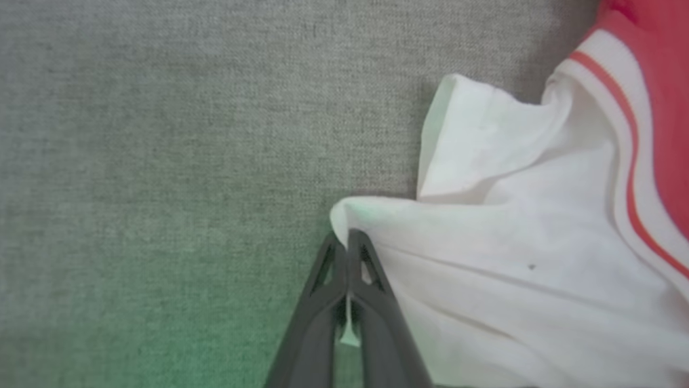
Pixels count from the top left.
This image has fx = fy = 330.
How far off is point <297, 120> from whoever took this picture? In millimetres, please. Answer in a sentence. The camera is separated from point <297, 120> by 98 mm.
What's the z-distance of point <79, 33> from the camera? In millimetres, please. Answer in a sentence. The range from the camera to point <79, 33> is 95 mm.
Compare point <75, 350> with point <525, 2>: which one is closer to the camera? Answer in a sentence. In the depth comparison of point <75, 350> and point <525, 2>, the closer one is point <75, 350>.
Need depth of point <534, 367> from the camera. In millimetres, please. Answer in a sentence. Point <534, 367> is at a depth of 93 mm.
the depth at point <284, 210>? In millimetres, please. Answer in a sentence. The distance from the camera to point <284, 210> is 96 mm.
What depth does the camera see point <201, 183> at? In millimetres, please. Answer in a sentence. The distance from the camera to point <201, 183> is 94 mm.
